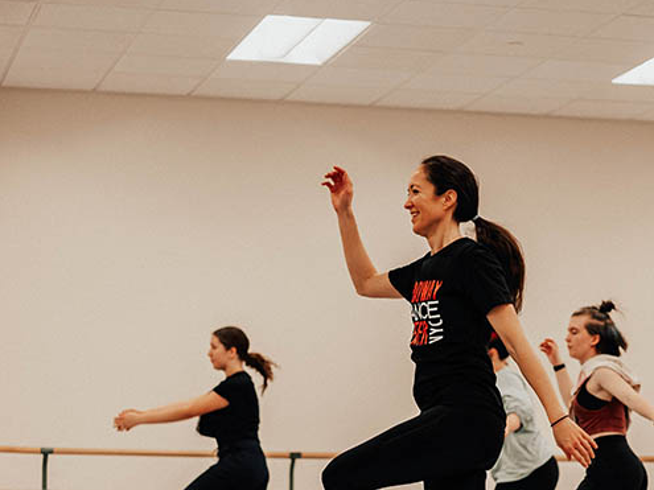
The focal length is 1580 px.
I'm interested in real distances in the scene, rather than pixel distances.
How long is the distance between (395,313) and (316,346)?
591 millimetres

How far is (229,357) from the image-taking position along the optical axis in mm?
7953

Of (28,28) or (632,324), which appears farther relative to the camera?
(632,324)

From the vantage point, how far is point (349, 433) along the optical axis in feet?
33.8

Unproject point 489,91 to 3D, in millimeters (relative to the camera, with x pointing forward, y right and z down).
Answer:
(10195, 1045, -982)

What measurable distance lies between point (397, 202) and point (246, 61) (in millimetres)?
1699

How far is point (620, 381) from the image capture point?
243 inches

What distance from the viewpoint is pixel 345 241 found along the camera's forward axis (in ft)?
14.4

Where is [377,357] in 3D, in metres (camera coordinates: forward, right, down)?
(10.44, 0.33, 0.74)

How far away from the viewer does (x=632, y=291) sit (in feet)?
35.5

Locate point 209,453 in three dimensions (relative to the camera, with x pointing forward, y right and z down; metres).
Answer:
(9.76, -0.73, 1.29)

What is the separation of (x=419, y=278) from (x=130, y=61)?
225 inches

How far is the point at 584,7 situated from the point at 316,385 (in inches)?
129

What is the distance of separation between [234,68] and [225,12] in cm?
112

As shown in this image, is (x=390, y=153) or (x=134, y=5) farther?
(x=390, y=153)

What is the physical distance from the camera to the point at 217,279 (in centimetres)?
1025

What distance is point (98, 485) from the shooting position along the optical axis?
388 inches

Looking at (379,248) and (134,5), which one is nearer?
(134,5)

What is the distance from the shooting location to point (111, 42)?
29.8ft

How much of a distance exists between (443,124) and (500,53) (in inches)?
60.8

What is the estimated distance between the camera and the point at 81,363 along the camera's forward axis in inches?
393
